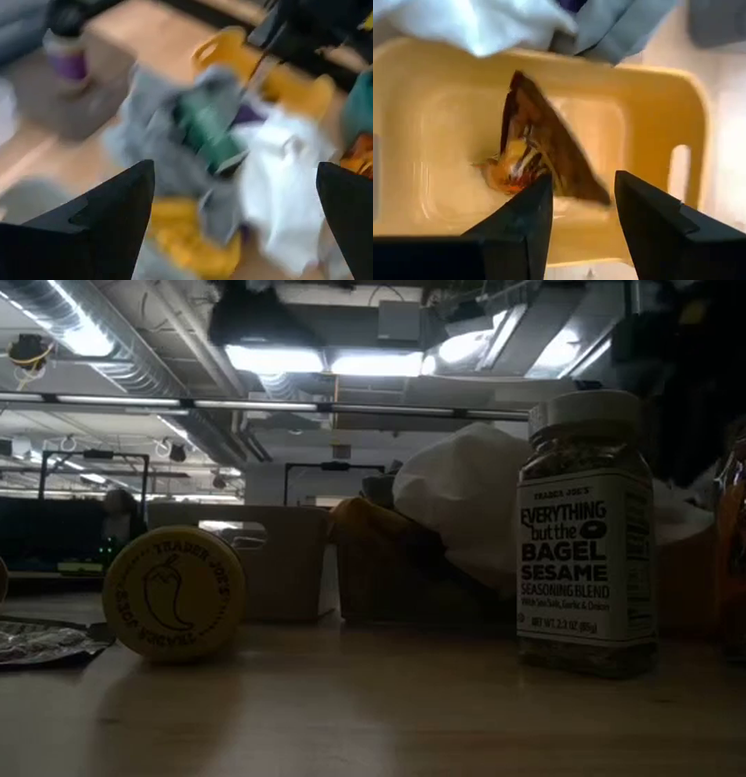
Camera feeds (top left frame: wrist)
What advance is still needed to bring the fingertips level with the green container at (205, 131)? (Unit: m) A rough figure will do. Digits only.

0.14

